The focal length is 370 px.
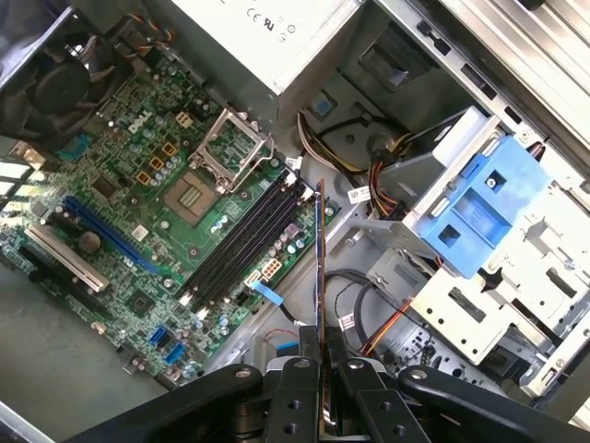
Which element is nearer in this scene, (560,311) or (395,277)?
(560,311)

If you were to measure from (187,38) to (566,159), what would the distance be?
10.53 inches

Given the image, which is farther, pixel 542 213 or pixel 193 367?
pixel 193 367

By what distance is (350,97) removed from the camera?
0.37 meters

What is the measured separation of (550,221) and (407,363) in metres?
0.20

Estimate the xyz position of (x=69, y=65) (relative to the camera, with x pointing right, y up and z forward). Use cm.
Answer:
(-14.9, 10.5, 23.7)

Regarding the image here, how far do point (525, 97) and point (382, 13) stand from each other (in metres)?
0.10

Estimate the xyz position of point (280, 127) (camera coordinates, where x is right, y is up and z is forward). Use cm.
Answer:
(-1.3, 8.6, 32.1)

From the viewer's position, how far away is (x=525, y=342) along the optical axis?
0.24 m

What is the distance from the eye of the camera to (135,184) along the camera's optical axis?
0.35 meters

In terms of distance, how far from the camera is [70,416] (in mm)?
259

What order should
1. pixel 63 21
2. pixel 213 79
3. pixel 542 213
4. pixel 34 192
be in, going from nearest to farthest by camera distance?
pixel 63 21 < pixel 542 213 < pixel 213 79 < pixel 34 192

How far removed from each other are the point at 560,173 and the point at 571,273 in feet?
0.21

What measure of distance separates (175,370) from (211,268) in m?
0.11

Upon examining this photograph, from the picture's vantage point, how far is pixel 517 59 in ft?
0.69

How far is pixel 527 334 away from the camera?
234 mm

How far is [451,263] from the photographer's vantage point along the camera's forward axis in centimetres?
21.8

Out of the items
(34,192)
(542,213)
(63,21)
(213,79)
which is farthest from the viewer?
(34,192)

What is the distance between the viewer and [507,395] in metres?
0.23

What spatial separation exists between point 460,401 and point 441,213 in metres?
0.14

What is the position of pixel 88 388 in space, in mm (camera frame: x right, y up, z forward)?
(-167, -132, 292)

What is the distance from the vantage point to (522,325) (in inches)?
9.15

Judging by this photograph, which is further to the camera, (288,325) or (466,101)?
(288,325)
